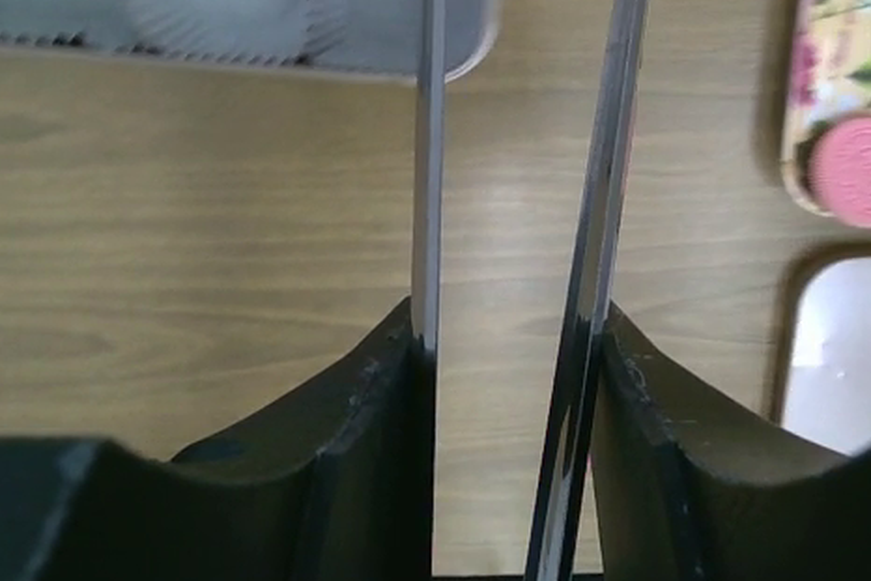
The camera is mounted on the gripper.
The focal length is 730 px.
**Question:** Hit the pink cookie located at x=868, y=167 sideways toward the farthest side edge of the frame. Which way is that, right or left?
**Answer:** Left

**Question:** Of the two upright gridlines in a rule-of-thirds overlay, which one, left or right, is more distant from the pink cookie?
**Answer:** Left

